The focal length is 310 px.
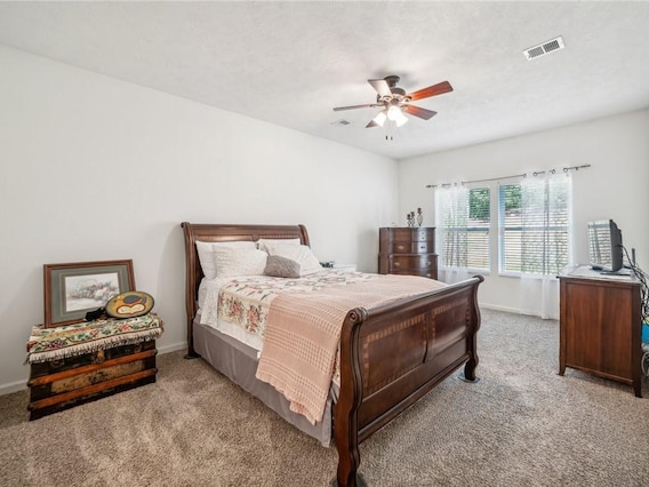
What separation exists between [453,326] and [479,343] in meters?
1.44

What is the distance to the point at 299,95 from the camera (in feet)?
11.1

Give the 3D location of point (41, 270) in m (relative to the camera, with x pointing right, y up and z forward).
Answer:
(-2.40, -0.23, 2.54)

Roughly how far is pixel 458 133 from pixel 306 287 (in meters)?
3.62

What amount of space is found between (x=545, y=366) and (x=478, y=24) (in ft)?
9.81

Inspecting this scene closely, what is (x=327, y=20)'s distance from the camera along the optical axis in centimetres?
220

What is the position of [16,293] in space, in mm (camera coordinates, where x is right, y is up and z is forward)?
(-2513, -406, 2428)

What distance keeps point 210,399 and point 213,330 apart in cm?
66

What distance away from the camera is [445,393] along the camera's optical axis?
252cm

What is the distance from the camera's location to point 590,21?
229 cm

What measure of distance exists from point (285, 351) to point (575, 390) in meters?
2.39

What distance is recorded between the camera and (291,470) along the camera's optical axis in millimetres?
1669

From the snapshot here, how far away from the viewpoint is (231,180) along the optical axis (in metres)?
3.82

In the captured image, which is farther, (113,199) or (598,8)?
(113,199)

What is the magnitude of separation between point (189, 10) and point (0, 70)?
170 centimetres

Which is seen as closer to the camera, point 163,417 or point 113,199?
point 163,417

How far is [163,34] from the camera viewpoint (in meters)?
2.33

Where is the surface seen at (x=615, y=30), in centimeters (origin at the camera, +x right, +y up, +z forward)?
(212, 156, 240)

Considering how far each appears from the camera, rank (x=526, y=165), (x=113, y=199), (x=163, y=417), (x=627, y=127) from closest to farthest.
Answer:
(x=163, y=417), (x=113, y=199), (x=627, y=127), (x=526, y=165)

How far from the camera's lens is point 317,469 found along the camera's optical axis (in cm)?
168

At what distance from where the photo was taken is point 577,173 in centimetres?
448

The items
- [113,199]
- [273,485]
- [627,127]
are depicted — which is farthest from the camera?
[627,127]
